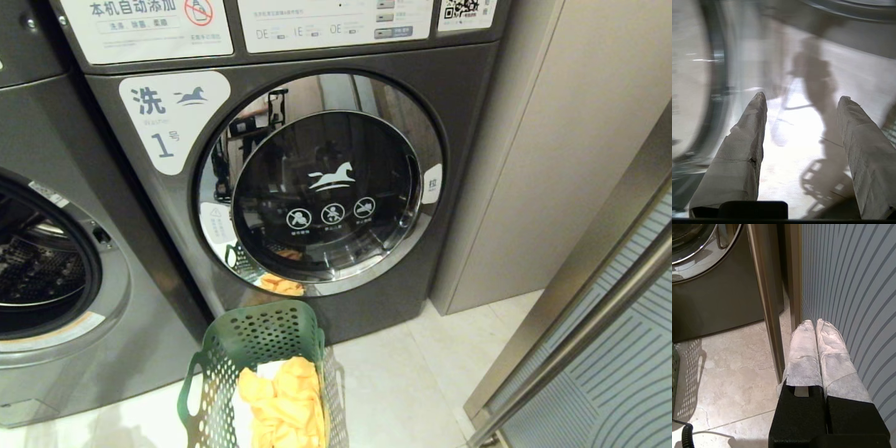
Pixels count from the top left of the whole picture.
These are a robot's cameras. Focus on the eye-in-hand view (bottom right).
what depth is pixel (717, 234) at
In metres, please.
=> I'd say 0.630 m.
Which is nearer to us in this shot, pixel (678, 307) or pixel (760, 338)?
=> Pixel (678, 307), I think.
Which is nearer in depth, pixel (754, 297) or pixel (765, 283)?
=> Pixel (765, 283).
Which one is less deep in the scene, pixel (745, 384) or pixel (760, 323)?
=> Going with pixel (745, 384).
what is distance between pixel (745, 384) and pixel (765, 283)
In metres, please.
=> Around 0.550 m, point to point.
